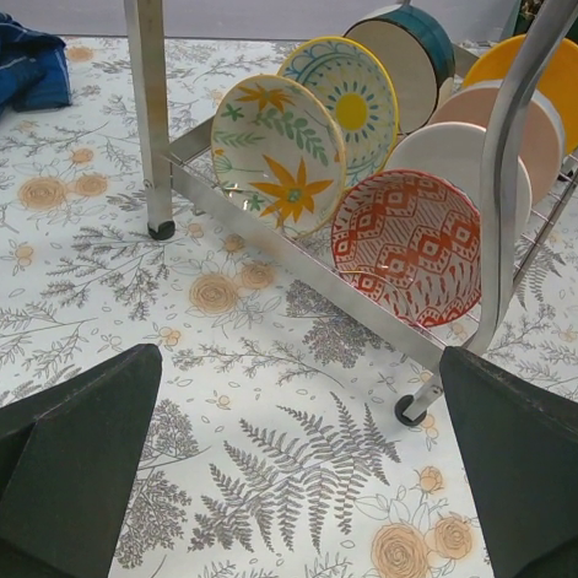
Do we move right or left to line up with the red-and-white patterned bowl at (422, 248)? Should be right.
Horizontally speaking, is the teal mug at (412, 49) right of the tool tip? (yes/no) yes
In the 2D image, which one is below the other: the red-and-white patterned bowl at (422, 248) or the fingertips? In the 2D image, the fingertips are below the red-and-white patterned bowl at (422, 248).
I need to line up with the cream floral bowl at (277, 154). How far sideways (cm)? About 2.2 cm to the left, I think.
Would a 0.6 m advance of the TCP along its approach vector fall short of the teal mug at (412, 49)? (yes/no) no
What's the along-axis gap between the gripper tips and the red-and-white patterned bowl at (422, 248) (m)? Still 0.184 m.
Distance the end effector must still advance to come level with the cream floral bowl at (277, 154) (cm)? 26.6 cm along the approach axis.
